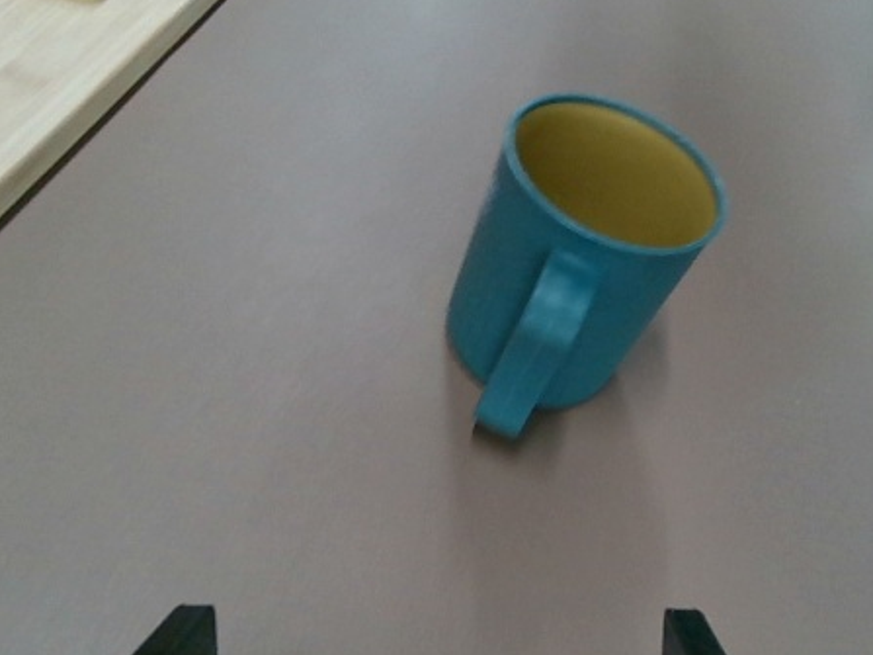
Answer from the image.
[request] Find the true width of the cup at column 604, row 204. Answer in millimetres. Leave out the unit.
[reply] 69
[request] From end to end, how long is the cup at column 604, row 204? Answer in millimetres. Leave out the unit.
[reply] 119
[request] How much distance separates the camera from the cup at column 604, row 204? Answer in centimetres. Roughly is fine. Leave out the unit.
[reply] 31
